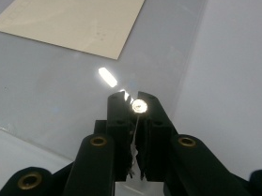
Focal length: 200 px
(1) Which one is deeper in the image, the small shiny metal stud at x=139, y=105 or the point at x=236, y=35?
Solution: The point at x=236, y=35
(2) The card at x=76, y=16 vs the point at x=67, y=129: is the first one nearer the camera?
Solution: No
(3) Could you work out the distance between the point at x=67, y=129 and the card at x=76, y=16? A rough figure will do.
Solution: About 12 centimetres
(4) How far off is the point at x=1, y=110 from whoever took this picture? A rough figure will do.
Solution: About 14 centimetres
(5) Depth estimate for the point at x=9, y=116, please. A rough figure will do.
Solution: About 14 centimetres
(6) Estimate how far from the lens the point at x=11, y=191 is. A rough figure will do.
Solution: About 5 centimetres
